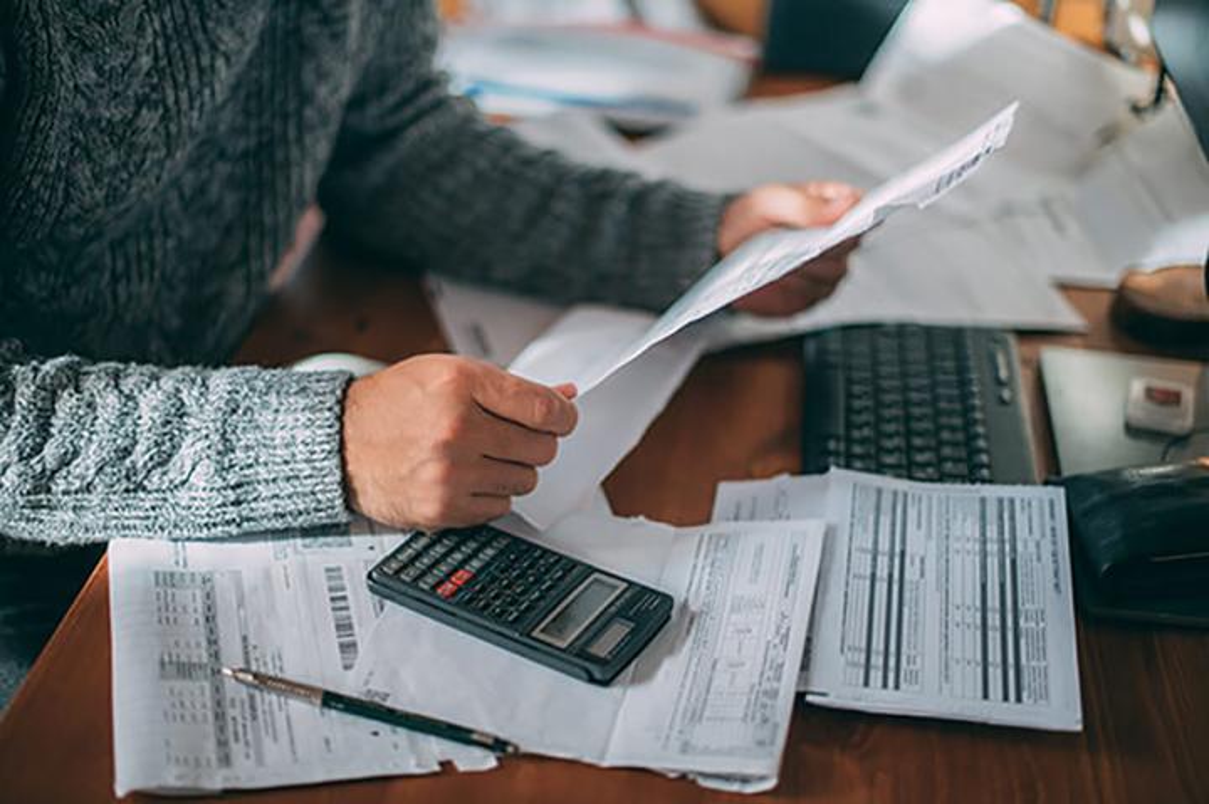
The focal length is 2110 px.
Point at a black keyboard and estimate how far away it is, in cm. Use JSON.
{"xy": [915, 403], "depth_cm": 122.8}
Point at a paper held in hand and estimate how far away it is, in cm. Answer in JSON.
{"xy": [808, 242], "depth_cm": 116.3}
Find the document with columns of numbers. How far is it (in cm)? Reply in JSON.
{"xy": [932, 598], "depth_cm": 106.5}
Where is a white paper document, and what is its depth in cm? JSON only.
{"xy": [667, 683], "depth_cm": 101.0}
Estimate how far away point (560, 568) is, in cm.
107.0
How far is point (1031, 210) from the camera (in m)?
1.508
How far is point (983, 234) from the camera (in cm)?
148.2
